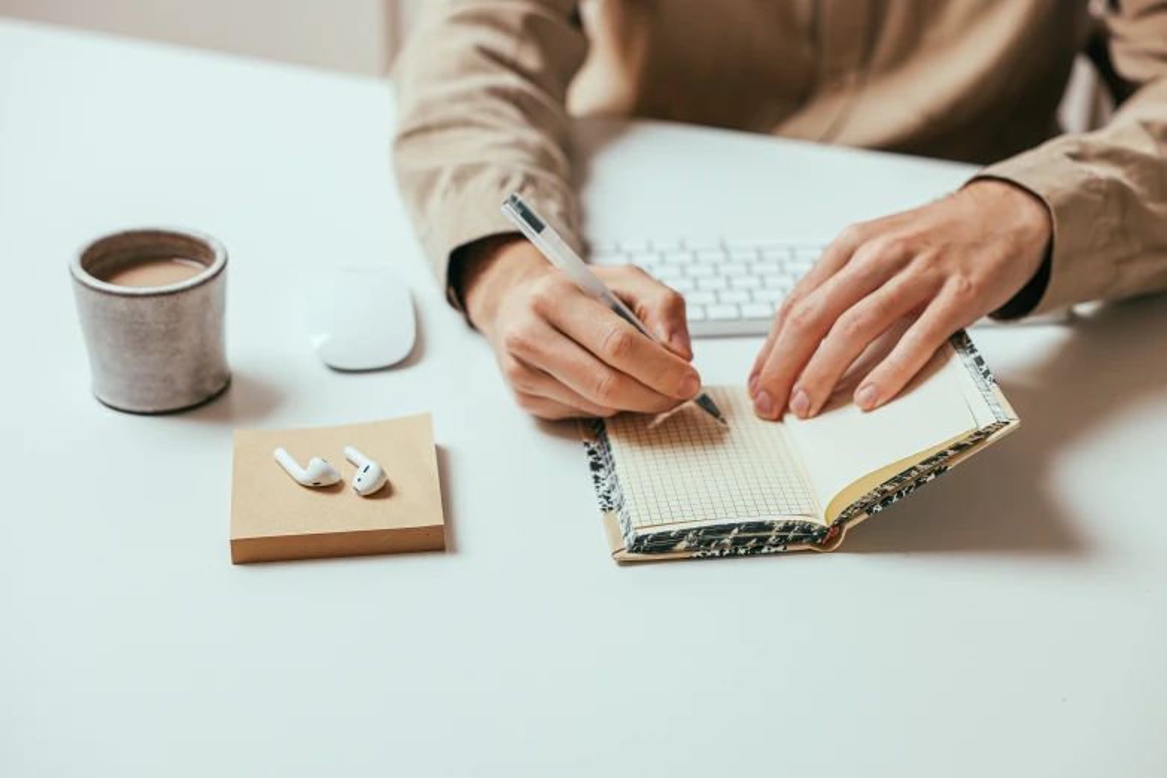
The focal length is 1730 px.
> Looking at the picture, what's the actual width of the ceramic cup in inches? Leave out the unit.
3.3
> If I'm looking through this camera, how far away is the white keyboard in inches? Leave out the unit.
36.6
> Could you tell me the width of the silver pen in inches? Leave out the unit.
0.4
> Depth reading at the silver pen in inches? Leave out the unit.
32.2
